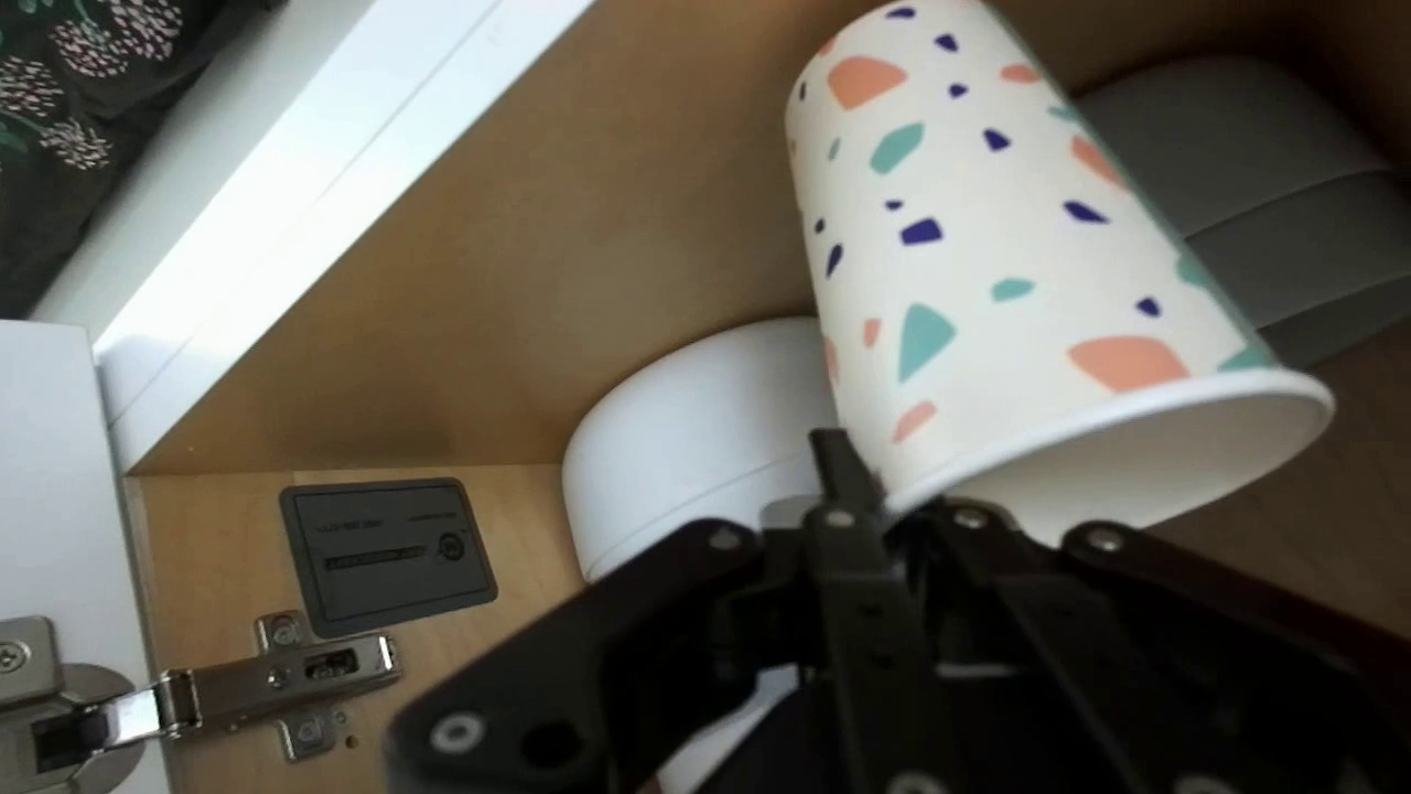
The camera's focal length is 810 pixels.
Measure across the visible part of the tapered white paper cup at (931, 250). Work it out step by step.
True size ≈ 13.7 cm
Edges: (792, 92), (1167, 516)
Size in pixels = sqrt((1167 - 792)^2 + (516 - 92)^2) = 566 px
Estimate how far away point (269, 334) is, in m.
0.231
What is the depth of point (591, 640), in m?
0.098
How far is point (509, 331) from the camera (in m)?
0.286
